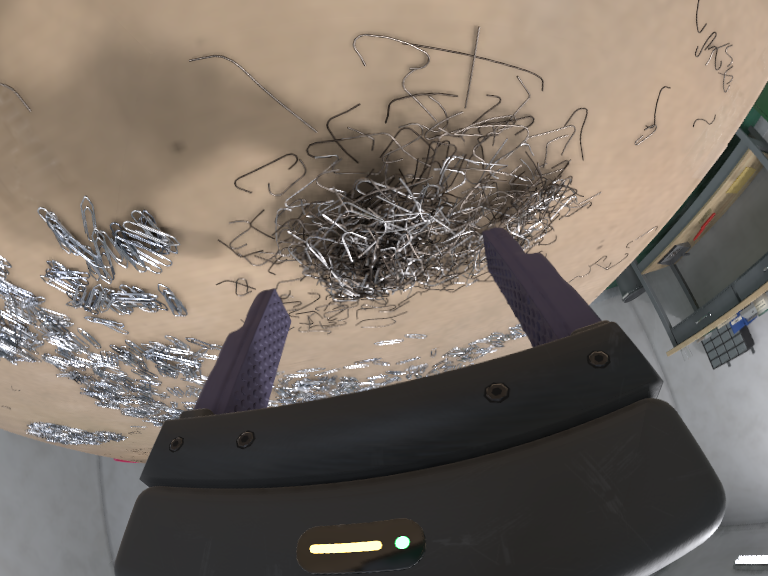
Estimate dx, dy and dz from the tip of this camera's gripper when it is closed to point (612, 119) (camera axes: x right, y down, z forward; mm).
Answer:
(134, -93, 1)

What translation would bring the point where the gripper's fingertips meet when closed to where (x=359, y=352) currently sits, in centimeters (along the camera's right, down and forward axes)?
(-2.5, 7.3, 21.2)

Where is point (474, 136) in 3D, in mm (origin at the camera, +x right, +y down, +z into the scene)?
(44, -73, 152)

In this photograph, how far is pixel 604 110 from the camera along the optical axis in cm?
14.7

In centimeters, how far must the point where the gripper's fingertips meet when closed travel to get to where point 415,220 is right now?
4.0

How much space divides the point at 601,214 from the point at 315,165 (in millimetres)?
231

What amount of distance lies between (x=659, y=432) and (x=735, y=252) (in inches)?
120.97

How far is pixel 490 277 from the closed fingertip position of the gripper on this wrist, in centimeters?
16.4

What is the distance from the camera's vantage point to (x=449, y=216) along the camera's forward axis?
18.2 cm

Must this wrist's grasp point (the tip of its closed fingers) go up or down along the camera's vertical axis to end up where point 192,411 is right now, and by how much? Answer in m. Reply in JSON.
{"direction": "down", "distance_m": 0.041}

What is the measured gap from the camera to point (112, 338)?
8.58 inches

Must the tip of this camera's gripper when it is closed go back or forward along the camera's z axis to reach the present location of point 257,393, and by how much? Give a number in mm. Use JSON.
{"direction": "back", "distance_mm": 41}

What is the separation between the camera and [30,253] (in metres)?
0.122

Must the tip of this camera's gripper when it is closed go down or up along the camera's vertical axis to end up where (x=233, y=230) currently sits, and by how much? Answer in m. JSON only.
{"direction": "up", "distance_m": 0.025}

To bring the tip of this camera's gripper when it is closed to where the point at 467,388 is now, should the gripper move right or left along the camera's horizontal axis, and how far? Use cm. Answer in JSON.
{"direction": "right", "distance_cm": 1.7}

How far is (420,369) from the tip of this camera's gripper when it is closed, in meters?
0.360

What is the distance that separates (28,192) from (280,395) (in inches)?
15.65

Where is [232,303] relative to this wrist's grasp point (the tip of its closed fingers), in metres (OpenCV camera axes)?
(-0.103, 0.015, 0.071)

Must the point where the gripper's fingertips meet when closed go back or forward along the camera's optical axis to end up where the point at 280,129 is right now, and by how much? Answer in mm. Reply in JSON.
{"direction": "back", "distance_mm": 28}

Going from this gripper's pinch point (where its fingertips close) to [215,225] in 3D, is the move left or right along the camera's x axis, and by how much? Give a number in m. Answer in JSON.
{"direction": "left", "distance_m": 0.084}
